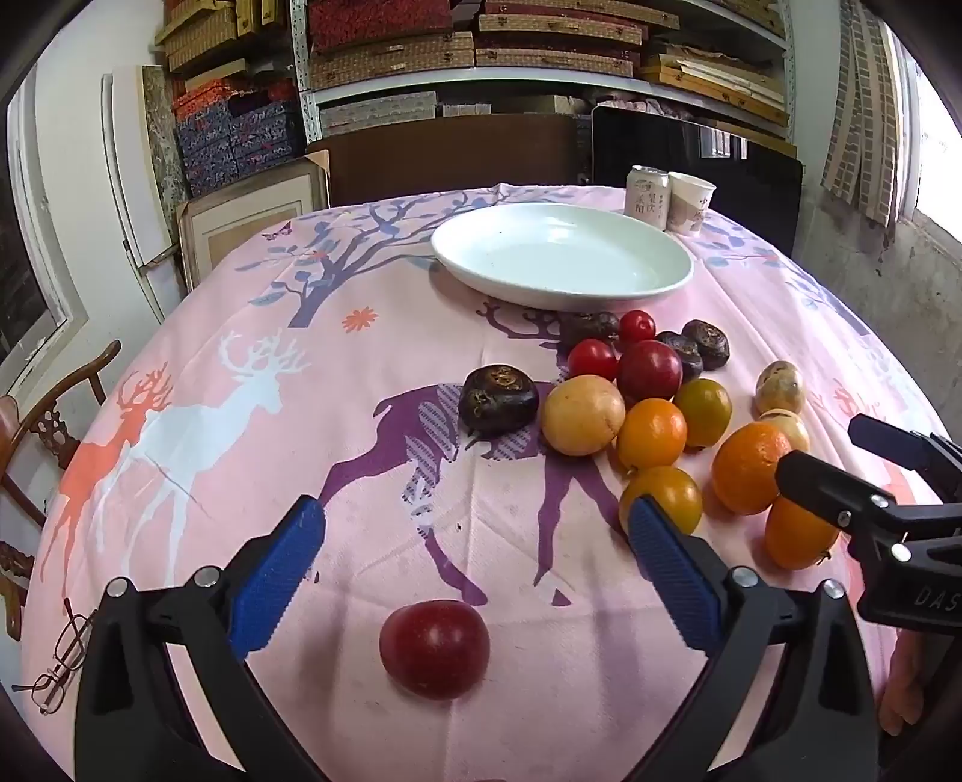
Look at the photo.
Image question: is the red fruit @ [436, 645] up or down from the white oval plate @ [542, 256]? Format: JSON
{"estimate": "down"}
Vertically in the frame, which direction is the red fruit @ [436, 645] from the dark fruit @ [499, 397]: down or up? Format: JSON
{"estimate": "down"}
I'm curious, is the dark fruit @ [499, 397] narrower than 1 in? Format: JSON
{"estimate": false}
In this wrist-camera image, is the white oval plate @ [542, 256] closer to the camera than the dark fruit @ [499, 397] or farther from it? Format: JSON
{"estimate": "farther"}
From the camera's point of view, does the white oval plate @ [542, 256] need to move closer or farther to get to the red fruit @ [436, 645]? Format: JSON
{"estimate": "closer"}
